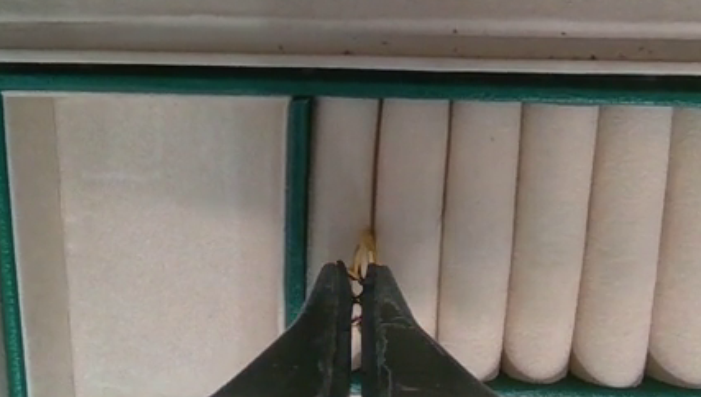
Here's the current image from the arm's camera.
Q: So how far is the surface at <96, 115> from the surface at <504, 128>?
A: ~0.094 m
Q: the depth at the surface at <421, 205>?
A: ~0.153 m
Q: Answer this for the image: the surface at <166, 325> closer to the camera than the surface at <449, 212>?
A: nope
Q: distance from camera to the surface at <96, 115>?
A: ~0.167 m
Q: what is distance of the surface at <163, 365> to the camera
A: ~0.179 m
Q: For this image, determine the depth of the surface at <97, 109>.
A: ~0.167 m
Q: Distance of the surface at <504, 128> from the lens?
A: ~0.147 m
